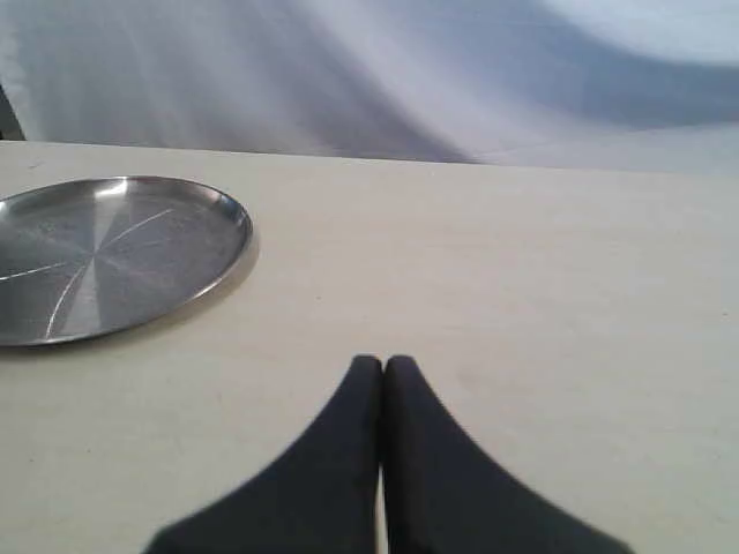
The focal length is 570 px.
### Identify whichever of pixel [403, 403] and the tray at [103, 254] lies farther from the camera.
The tray at [103, 254].

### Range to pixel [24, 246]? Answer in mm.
Approx. 491 millimeters.

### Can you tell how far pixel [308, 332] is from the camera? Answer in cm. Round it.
Approx. 41 centimeters.

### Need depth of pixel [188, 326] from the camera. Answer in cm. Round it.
Approx. 41 centimeters.

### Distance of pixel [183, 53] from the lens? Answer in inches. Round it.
Approx. 31 inches.

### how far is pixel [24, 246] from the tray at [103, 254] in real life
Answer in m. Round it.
Approx. 0.07 meters.

